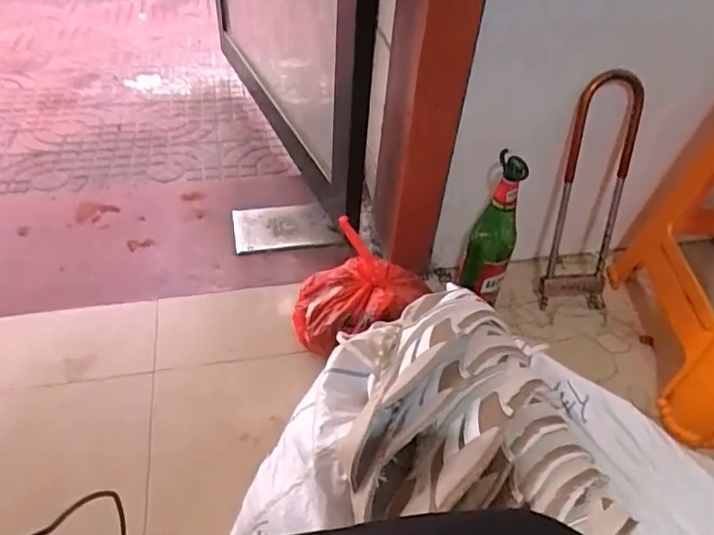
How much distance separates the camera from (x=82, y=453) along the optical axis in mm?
713

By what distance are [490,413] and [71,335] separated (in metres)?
0.63

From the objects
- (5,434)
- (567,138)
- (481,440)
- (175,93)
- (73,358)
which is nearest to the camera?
(481,440)

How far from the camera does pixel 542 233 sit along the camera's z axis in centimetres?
103.9

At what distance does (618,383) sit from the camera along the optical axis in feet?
2.91

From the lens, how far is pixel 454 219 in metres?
1.02

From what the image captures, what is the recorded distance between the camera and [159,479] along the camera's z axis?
710 millimetres

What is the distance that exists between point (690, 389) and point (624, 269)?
11.70 inches

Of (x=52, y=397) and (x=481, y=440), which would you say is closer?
(x=481, y=440)

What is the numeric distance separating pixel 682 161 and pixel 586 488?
0.70 metres

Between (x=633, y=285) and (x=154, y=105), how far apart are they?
102.6 centimetres

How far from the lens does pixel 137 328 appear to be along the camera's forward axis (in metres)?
0.83

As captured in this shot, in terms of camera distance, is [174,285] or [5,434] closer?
[5,434]

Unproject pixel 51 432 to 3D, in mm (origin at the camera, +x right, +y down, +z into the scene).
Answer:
(-406, 220, 725)

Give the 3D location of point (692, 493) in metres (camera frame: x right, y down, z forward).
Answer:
(0.379, 0.255, 0.623)

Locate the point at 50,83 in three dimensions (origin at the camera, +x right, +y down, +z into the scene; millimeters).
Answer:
(-633, -382, 1124)

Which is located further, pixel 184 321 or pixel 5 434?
pixel 184 321

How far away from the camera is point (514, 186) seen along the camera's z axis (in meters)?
0.78

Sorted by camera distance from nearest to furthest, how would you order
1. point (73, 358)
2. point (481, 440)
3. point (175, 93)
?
1. point (481, 440)
2. point (73, 358)
3. point (175, 93)

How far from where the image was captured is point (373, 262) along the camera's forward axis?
847 millimetres

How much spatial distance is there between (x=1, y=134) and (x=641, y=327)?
130.3cm

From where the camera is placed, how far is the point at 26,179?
102.0 cm

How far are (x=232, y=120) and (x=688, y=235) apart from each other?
39.37 inches
